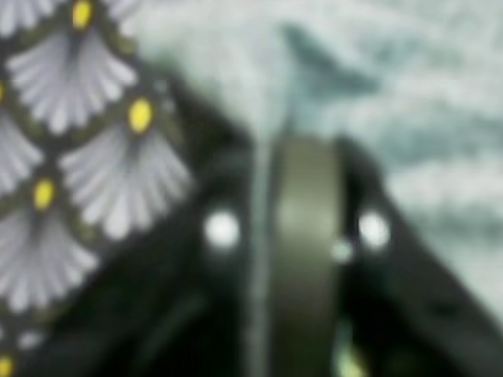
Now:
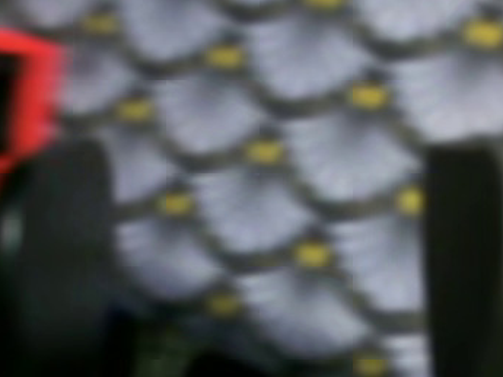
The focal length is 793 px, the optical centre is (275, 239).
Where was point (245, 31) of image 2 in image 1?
out of view
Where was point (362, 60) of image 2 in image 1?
out of view
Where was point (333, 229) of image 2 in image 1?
out of view
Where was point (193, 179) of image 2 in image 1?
out of view
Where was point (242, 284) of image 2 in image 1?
out of view
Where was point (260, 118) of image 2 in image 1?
out of view
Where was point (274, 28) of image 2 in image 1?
out of view
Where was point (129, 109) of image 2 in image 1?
out of view
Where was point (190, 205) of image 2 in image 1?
out of view
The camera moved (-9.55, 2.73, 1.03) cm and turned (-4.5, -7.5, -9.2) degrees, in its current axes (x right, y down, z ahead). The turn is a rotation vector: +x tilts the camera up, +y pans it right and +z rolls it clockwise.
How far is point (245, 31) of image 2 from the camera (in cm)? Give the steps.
Same point in image 1: out of view, so can't triangulate
Estimated depth: about 20.0 cm
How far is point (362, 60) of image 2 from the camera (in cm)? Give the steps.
Same point in image 1: out of view, so can't triangulate
Estimated depth: about 18.7 cm
